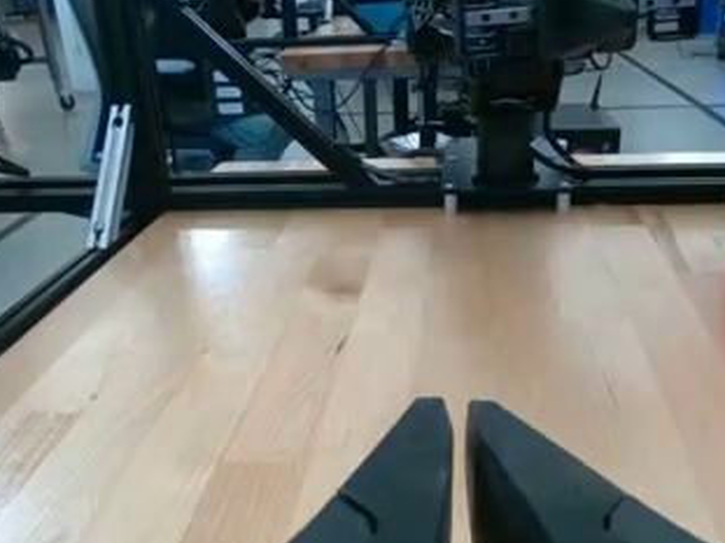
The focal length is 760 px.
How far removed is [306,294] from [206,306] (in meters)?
0.07

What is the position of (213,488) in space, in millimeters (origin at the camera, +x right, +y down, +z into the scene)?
(-71, 104, 361)

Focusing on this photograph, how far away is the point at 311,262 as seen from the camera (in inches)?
24.64

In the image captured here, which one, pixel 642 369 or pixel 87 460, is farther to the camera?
pixel 642 369

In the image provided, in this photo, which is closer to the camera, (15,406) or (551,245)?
(15,406)

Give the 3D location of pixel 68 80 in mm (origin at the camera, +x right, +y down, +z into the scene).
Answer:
(-1898, -1233, 5023)

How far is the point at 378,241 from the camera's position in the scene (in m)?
0.66

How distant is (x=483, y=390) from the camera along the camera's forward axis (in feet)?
1.40

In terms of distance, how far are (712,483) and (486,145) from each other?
0.44 m

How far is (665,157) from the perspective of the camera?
826 millimetres

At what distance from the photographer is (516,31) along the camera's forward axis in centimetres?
58.5

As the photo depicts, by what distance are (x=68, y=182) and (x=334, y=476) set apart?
1.909 feet

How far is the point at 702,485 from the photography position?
0.34m

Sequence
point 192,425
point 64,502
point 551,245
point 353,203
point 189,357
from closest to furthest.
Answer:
point 64,502
point 192,425
point 189,357
point 551,245
point 353,203

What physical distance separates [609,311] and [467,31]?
251 millimetres

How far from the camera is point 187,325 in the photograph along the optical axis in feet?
1.75

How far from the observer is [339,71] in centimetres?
189.6

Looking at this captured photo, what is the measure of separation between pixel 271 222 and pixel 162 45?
191mm

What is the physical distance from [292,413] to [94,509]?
0.372ft

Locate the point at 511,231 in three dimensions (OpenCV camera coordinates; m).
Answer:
(0.131, -0.034, 0.661)

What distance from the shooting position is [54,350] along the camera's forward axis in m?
0.51

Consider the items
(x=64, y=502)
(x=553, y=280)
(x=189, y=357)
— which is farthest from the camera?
(x=553, y=280)
